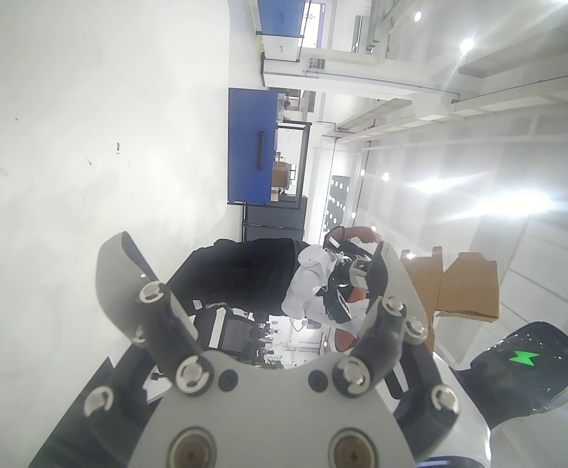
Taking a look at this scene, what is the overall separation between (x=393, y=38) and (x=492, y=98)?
9.278ft

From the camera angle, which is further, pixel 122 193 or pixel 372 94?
pixel 372 94

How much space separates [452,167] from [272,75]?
4.964 m

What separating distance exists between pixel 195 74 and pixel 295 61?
6.293m

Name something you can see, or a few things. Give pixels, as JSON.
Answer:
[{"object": "carton", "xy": [465, 283]}]

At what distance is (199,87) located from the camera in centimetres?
41.6

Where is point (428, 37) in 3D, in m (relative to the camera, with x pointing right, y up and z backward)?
(3.359, 4.303, -4.212)

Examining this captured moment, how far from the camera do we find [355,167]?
7146 millimetres

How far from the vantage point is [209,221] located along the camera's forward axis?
0.566m

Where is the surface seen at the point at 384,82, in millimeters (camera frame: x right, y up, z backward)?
(2614, 3652, -4924)

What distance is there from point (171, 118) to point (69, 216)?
22.8 cm

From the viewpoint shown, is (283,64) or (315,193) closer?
(283,64)

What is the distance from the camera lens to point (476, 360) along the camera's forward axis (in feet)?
1.562

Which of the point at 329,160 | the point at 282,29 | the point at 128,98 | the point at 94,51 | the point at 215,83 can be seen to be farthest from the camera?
the point at 329,160

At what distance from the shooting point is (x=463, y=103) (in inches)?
172.65

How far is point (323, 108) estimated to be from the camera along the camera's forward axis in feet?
21.862

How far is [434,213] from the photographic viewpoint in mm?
5041

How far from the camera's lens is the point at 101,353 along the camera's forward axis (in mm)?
206
